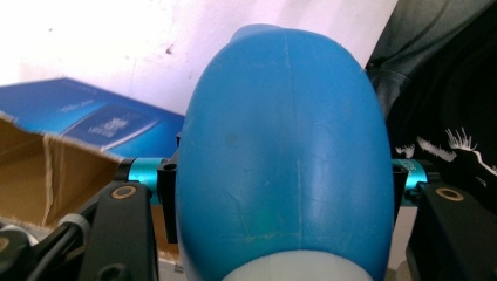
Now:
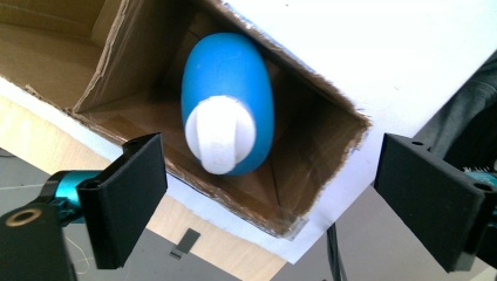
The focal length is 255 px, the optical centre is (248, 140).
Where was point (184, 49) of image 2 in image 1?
hidden
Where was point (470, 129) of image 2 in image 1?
[392, 117]
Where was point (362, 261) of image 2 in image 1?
hidden
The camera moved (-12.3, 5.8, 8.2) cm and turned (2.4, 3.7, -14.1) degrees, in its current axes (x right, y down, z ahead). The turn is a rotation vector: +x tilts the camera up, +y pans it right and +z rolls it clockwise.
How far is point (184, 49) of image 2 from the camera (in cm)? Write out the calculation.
In image 1: hidden, so can't triangulate
Depth ≈ 28.2 cm
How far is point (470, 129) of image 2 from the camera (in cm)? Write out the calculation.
In image 1: (392, 117)
Lens distortion: small
Corrected for the turn = (392, 117) rotated by (-2.4, -3.7, 14.1) degrees = (371, 161)
Disparity in x = 371 − 470 = -99 px
Pixels from centre = 371 − 248 = 123 px
Depth = (focal length × move right − pixels from centre × move ahead) / disparity = (255 × (-12.3) − 123 × 8.2) / (-99) = (-3136.5 − 1008.6) / (-99) = -4145.1 / (-99) = 41.9 cm
